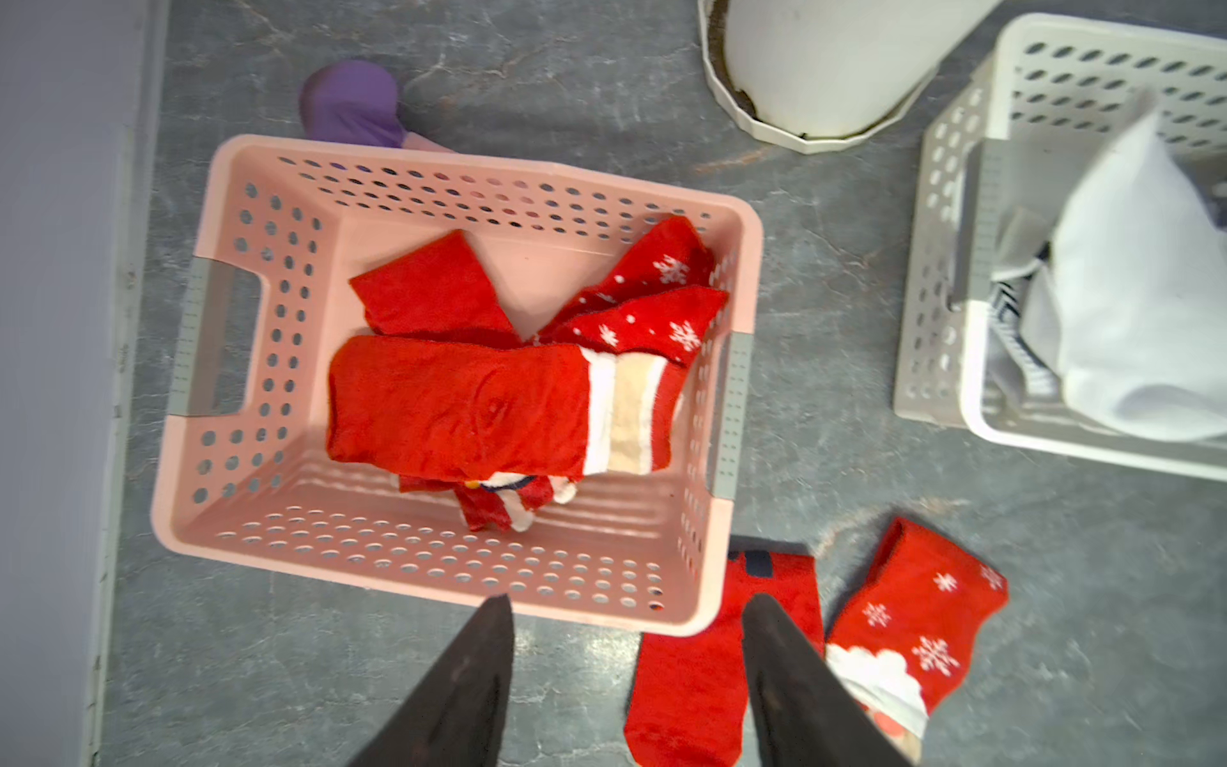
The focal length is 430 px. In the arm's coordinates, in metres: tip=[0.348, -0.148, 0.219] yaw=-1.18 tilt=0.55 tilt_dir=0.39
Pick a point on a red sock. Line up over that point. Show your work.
Red sock: pixel (687, 701)
Where the gripper would land: (619, 481)
Error right in the image ~ 0.045 m
Error up in the image ~ -0.137 m
Image right, in the arm's axes = (cos(yaw), sin(yaw)) = (cos(-1.18), sin(-1.18)) = (0.381, -0.925)
Image up, in the arm's axes = (-sin(yaw), cos(yaw)) = (0.925, 0.381)
Move = error right * image right + error up * image up = 0.045 * (0.381, -0.925) + (-0.137) * (0.925, 0.381) = (-0.110, -0.094) m
New position = tip + move = (0.348, -0.148) + (-0.110, -0.094) = (0.238, -0.242) m
Length of the move = sqrt((-0.110)**2 + (-0.094)**2) = 0.145 m
Already lined up (within 0.02 m)? 0.145 >= 0.02, so no
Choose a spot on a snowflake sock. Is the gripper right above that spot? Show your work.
Snowflake sock: pixel (901, 640)
Where the gripper would land: (619, 481)
Error right in the image ~ 0.185 m
Error up in the image ~ -0.095 m
Image right, in the arm's axes = (cos(yaw), sin(yaw)) = (cos(-1.18), sin(-1.18)) = (0.381, -0.925)
Image up, in the arm's axes = (-sin(yaw), cos(yaw)) = (0.925, 0.381)
Move = error right * image right + error up * image up = 0.185 * (0.381, -0.925) + (-0.095) * (0.925, 0.381) = (-0.017, -0.207) m
New position = tip + move = (0.348, -0.148) + (-0.017, -0.207) = (0.331, -0.355) m
Length of the move = sqrt((-0.017)**2 + (-0.207)**2) = 0.208 m
Lined up (within 0.02 m)? 0.208 >= 0.02, so no
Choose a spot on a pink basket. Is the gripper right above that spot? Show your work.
Pink basket: pixel (312, 209)
Where the gripper would land: (619, 481)
Error right in the image ~ -0.206 m
Error up in the image ~ 0.172 m
Image right, in the arm's axes = (cos(yaw), sin(yaw)) = (cos(-1.18), sin(-1.18)) = (0.381, -0.925)
Image up, in the arm's axes = (-sin(yaw), cos(yaw)) = (0.925, 0.381)
Move = error right * image right + error up * image up = -0.206 * (0.381, -0.925) + 0.172 * (0.925, 0.381) = (0.081, 0.256) m
New position = tip + move = (0.348, -0.148) + (0.081, 0.256) = (0.429, 0.108) m
Length of the move = sqrt(0.081**2 + 0.256**2) = 0.269 m
Lined up (within 0.02 m)? 0.269 >= 0.02, so no
